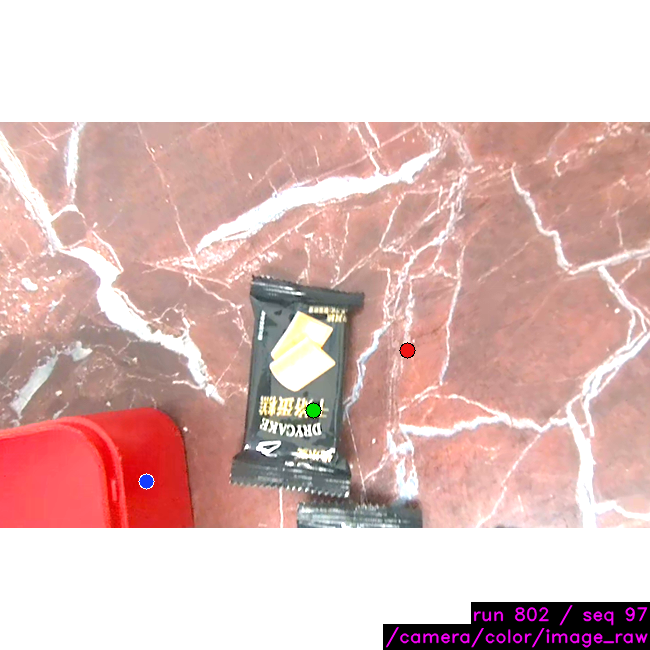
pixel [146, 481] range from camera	20.0 cm.
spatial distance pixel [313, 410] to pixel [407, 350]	5.1 cm.
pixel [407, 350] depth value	22.3 cm.
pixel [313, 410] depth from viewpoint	21.2 cm.
